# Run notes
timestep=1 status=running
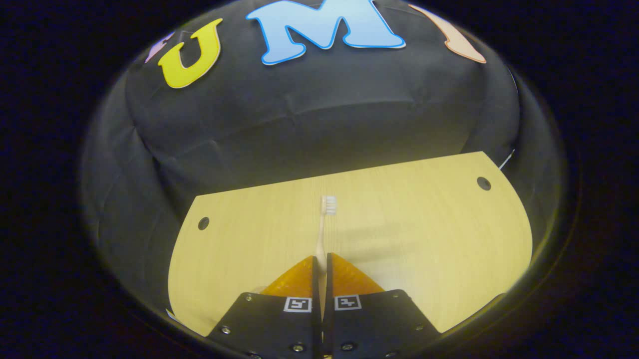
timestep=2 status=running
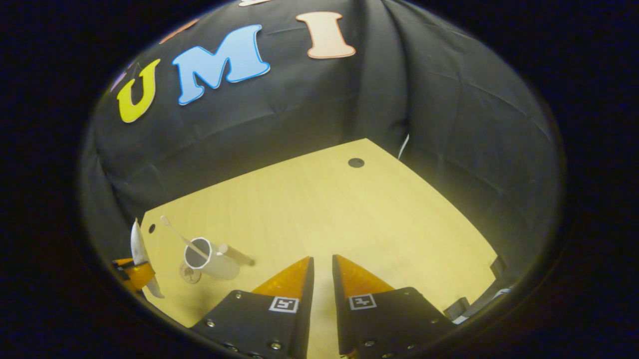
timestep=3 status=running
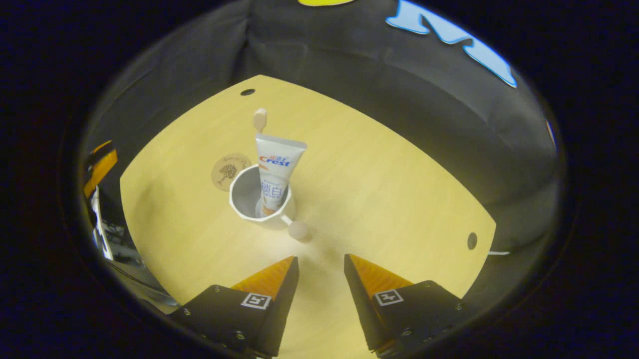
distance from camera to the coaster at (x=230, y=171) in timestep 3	31.7 cm.
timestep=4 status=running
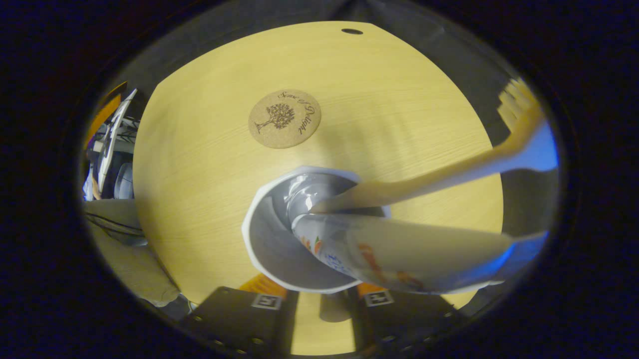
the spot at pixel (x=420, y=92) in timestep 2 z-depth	36.9 cm.
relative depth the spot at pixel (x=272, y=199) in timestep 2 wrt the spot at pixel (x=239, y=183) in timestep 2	-8.0 cm.
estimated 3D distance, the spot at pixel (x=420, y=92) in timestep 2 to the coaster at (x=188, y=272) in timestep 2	90.6 cm.
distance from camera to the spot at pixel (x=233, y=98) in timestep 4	21.1 cm.
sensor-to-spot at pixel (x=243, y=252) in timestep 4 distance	20.8 cm.
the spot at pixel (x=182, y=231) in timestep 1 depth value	41.3 cm.
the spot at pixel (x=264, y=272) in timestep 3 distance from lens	11.2 cm.
